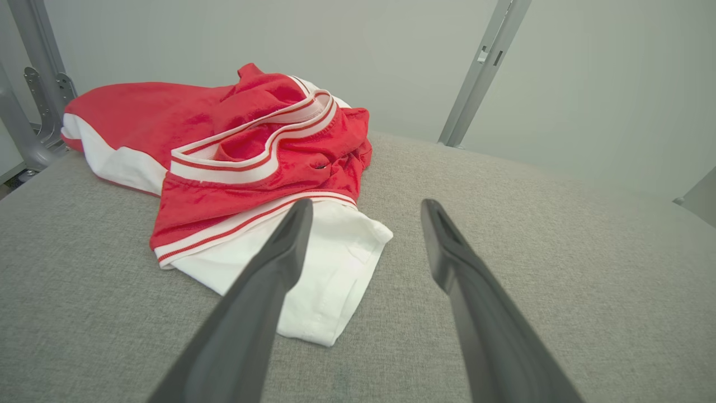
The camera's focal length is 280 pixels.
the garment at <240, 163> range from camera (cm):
21.2
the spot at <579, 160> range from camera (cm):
84.5
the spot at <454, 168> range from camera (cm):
39.1
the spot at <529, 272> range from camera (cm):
25.6
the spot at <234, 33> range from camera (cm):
61.6
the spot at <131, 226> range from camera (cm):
20.9
